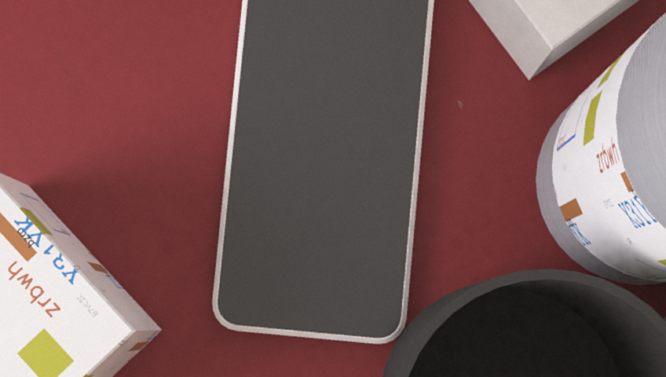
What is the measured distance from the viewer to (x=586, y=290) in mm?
418

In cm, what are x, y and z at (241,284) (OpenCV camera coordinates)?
(-3.3, 3.5, 50.0)

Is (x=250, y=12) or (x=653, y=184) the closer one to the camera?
(x=653, y=184)

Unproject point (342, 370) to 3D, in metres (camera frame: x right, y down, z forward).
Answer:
(0.004, 0.066, 0.505)

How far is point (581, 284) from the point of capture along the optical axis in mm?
402

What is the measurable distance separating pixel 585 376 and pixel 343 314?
0.296ft

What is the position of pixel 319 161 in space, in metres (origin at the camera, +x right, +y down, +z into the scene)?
(-0.005, -0.010, 0.504)

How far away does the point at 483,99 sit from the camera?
20.26 inches

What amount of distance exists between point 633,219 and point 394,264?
0.136 m

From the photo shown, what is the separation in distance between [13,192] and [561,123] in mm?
186

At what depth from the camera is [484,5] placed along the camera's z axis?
501mm

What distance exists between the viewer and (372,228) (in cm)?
50.2

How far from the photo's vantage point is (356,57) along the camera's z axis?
1.667 feet

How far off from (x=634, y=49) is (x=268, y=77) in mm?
176

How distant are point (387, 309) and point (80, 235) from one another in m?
0.116

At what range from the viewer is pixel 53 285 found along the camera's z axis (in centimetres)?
44.3

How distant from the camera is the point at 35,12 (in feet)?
1.702

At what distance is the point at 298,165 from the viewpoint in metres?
0.504

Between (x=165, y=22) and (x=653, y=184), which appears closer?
(x=653, y=184)

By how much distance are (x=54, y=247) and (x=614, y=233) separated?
176 millimetres
